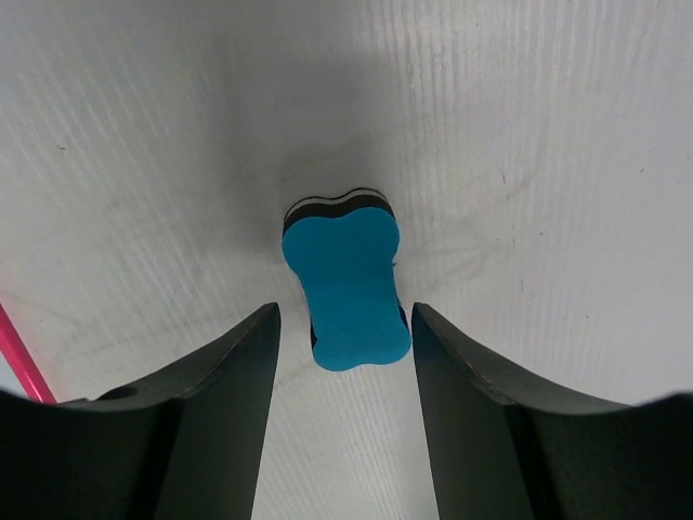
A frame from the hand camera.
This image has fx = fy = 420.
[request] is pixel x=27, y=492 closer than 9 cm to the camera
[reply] Yep
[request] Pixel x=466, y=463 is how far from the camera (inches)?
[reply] About 3.3 in
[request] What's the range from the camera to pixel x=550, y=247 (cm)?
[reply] About 17.3 cm
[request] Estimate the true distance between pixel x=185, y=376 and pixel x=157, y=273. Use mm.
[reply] About 95 mm
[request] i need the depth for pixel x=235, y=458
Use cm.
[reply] About 9.5 cm
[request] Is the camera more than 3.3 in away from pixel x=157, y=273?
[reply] Yep
